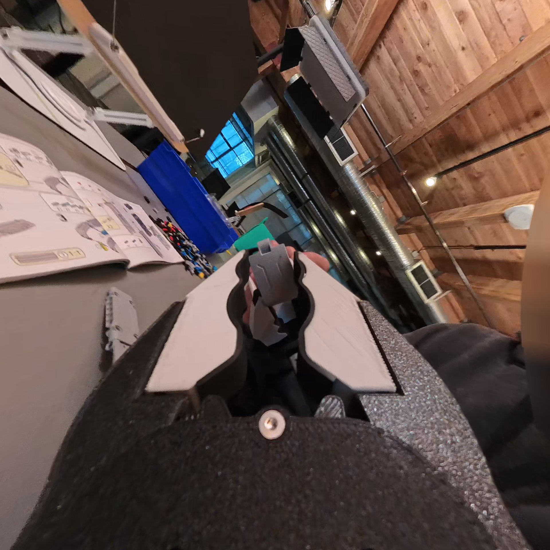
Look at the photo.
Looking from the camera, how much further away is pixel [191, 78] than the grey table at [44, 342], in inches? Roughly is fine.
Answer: 12 inches.
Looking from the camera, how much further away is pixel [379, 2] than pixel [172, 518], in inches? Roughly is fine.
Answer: 84 inches.
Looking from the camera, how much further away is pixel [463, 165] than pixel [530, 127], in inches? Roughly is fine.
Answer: 23 inches.
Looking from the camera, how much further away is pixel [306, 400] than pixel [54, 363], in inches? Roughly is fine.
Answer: 4 inches.
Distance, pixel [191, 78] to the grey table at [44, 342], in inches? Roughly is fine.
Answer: 20 inches.
